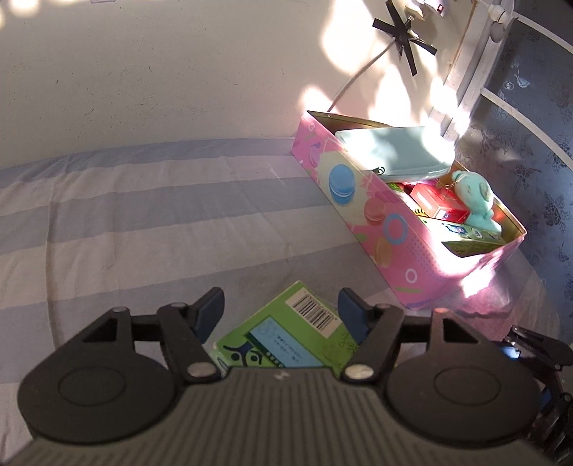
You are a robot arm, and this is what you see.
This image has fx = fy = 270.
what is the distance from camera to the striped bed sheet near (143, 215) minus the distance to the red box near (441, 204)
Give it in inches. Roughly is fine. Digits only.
-3
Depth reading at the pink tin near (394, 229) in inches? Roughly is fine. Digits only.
9
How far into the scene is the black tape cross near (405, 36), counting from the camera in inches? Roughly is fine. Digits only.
15
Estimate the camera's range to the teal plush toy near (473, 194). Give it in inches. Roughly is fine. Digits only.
12
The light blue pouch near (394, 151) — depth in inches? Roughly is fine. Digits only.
14
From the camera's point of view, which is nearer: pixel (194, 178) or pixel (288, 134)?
pixel (194, 178)
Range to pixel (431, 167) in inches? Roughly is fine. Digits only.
14
